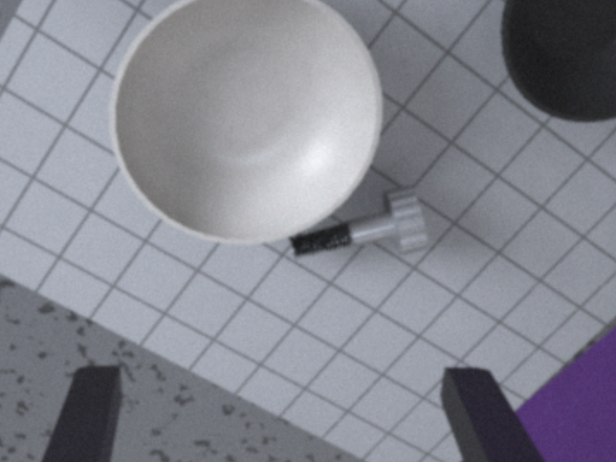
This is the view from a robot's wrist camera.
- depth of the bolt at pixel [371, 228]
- Looks like 0.428 meters.
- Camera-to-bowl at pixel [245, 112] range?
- The bowl at pixel [245, 112] sits about 0.408 meters away.
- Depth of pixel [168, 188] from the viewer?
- It's 0.401 meters away.
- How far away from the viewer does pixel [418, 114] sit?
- Approximately 0.428 meters.
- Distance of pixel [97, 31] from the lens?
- That's 0.380 meters.
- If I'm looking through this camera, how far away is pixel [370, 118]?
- Depth: 0.390 meters.
